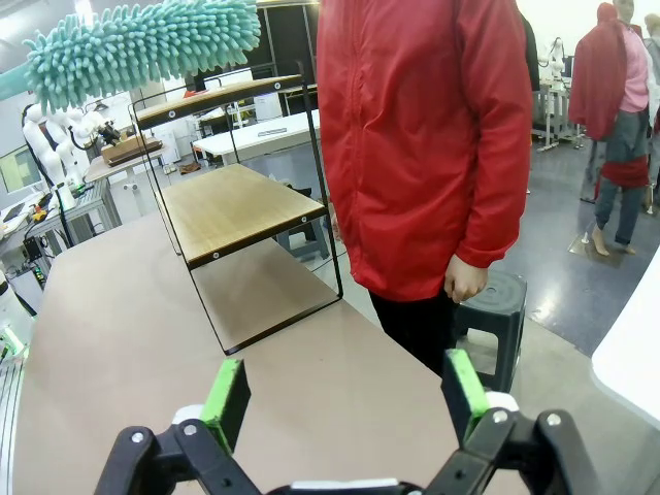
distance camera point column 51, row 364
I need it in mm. approx. 530mm
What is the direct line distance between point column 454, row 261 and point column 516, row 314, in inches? approx. 25.1in
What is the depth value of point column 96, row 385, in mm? approx. 479mm
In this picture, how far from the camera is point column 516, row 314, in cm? approx. 107.7cm
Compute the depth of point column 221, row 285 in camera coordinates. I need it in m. approx. 0.683m
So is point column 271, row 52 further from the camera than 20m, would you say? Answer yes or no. no
